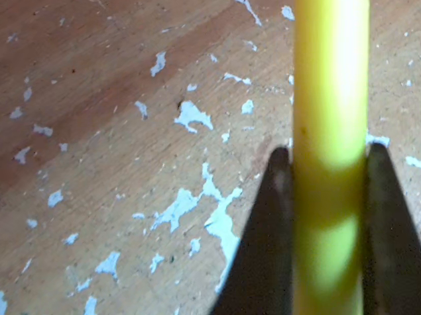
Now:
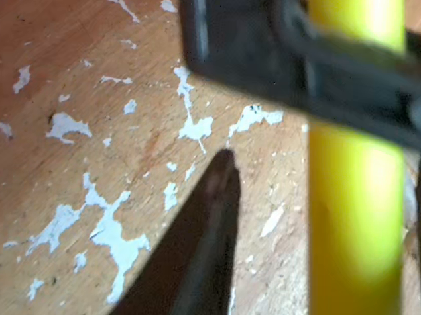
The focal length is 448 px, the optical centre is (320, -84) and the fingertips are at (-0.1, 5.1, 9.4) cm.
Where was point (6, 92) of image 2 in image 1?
[145, 74]
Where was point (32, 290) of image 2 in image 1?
[154, 263]
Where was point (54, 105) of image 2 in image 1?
[183, 93]
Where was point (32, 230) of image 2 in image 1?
[157, 207]
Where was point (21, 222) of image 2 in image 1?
[149, 197]
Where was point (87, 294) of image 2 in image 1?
[198, 279]
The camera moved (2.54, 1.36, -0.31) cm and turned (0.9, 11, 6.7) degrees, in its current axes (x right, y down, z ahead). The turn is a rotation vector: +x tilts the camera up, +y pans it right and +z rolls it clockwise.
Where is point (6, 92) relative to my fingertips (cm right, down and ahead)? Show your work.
Same point in image 1: (145, 74)
Lens distortion: small
Without the rotation = (145, 74) rotated by (-0.9, -11, -6.7) degrees = (58, 125)
Shift in x = 58 - 6 = 52 px
Pixels from centre = 58 - 320 = -262 px
Depth = (focal length · move right - pixels from centre · move ahead) / shift = (448 · 2.54 - (-262) · (-0.31)) / 52 = (1137.92 - 81.22) / 52 = 1056.7 / 52 = 20.3 cm
Right of the camera ≈ -14.3 cm
Down from the camera ≈ 7.6 cm
From the fingertips = (right, down, depth) - fingertips = (-14.3, 7.6, 20.3) - (-0.1, 5.1, 9.4) = (-14.2, 2.5, 10.9) cm
Would the fingertips close on that exact spot? no
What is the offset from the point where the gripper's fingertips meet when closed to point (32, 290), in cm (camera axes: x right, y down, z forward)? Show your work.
Same point in image 1: (154, 263)
Lens distortion: small
Without the rotation = (154, 263) rotated by (-0.9, -11, -6.7) degrees = (93, 330)
Shift in x = 93 - 32 = 61 px
Pixels from centre = 93 - 320 = -227 px
Depth = (focal length · move right - pixels from centre · move ahead) / shift = (448 · 2.54 - (-227) · (-0.31)) / 61 = (1137.92 - 70.37) / 61 = 1067.55 / 61 = 17.5 cm
Right of the camera ≈ -11.3 cm
Down from the camera ≈ 13.7 cm
From the fingertips = (right, down, depth) - fingertips = (-11.3, 13.7, 17.5) - (-0.1, 5.1, 9.4) = (-11.2, 8.6, 8.1) cm
Would the fingertips close on that exact spot? no
